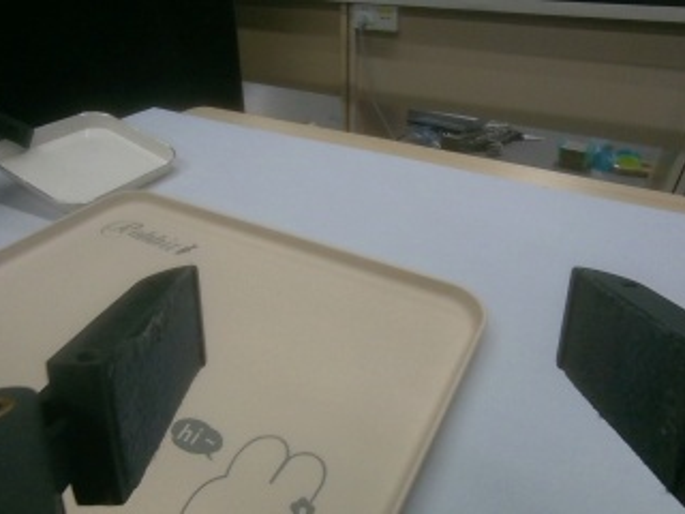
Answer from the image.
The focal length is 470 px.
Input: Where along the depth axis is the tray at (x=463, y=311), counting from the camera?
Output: Approx. 0.329 meters.
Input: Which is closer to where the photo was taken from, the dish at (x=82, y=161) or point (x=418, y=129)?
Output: The dish at (x=82, y=161).
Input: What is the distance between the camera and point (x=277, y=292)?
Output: Approx. 0.348 meters.
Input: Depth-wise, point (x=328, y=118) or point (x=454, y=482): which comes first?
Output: Point (x=454, y=482).
